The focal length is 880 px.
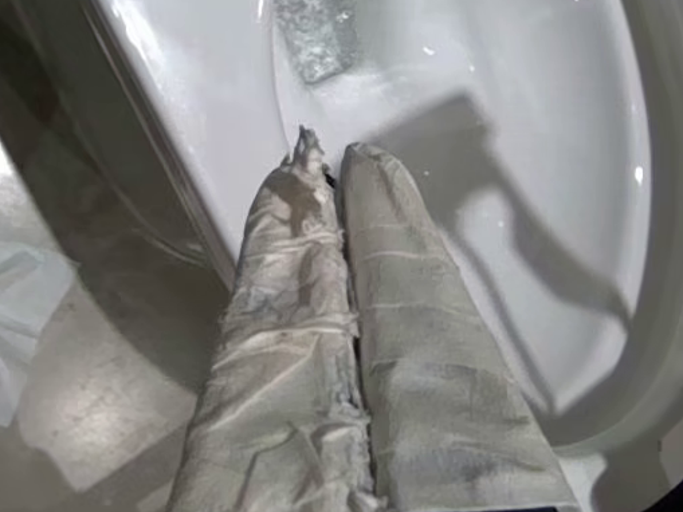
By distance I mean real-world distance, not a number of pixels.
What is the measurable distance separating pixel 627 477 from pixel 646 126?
8.85 inches

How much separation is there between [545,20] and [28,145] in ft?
1.461

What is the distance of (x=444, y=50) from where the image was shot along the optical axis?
0.626 m

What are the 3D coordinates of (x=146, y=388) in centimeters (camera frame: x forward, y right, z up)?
(80.9, -18.5, -12.5)

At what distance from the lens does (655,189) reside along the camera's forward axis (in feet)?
1.946

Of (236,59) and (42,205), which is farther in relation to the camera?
(42,205)

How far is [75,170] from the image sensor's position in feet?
2.530

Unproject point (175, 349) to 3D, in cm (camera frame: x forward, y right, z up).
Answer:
(81.5, -15.9, -8.8)

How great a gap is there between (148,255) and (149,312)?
55 mm

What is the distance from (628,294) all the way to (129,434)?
1.531 ft

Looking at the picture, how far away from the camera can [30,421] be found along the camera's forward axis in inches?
30.54

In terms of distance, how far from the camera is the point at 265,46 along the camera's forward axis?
403 mm

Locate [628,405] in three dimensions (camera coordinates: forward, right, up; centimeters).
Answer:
(58.1, 18.0, -9.5)

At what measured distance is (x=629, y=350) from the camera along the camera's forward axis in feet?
1.969

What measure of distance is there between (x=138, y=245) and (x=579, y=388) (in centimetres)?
41.1

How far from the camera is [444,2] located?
614mm

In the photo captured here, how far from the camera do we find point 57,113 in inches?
29.94

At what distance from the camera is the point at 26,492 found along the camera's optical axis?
0.786m

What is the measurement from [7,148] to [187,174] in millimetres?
418
